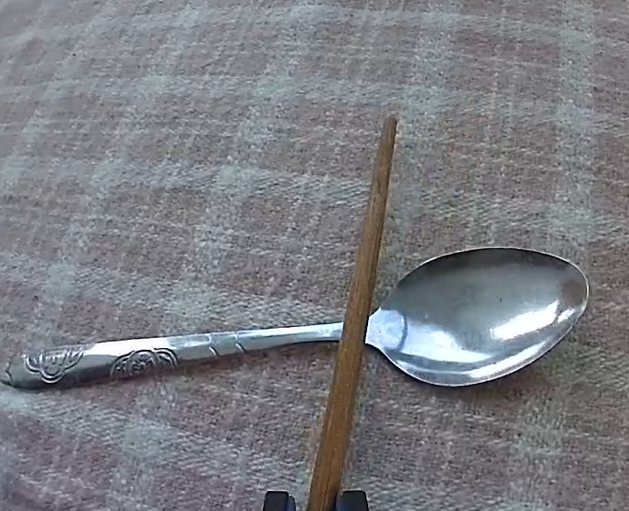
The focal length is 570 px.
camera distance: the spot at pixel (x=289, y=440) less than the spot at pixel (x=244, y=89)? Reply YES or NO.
YES

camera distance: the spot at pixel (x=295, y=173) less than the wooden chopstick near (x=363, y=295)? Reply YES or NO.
NO

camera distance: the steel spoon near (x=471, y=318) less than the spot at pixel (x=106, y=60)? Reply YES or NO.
YES

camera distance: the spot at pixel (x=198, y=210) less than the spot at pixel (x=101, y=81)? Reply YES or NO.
YES

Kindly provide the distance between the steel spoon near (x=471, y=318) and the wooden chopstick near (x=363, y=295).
~1.1 inches

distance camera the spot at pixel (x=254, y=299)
~5.9 inches

